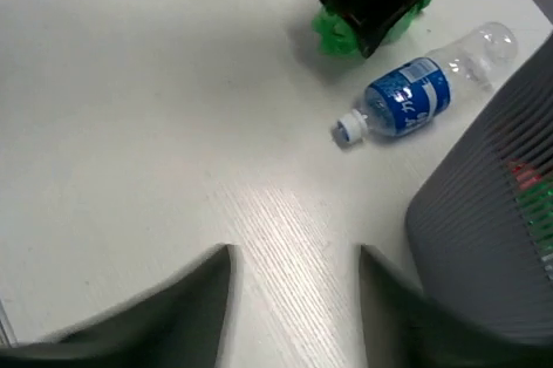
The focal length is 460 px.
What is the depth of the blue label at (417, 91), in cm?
48.2
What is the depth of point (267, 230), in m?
0.447
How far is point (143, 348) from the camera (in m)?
0.073
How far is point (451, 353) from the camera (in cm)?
6.8
